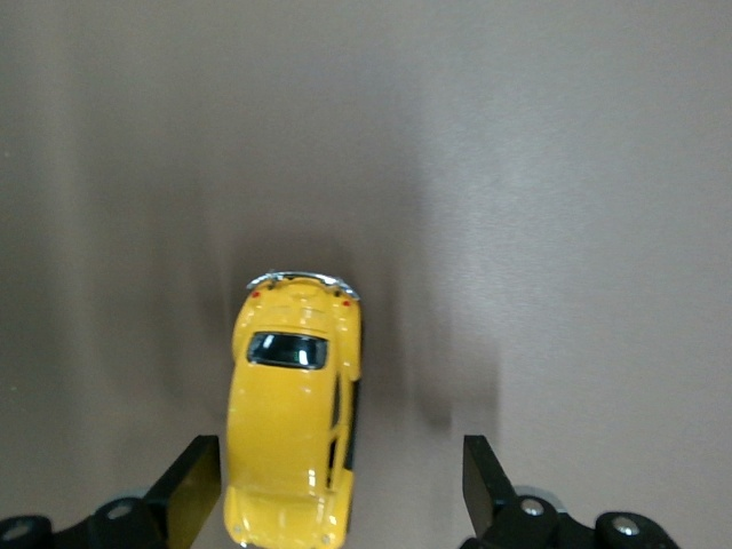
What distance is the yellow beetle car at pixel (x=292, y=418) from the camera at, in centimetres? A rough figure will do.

approximately 13 centimetres

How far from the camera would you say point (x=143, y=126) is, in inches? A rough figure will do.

approximately 6 inches

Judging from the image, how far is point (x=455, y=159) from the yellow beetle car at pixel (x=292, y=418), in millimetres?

approximately 105 millimetres

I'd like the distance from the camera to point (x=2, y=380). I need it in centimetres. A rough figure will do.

approximately 18 centimetres

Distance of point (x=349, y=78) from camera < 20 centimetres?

yes

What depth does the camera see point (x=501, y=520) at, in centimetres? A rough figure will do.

approximately 10 centimetres

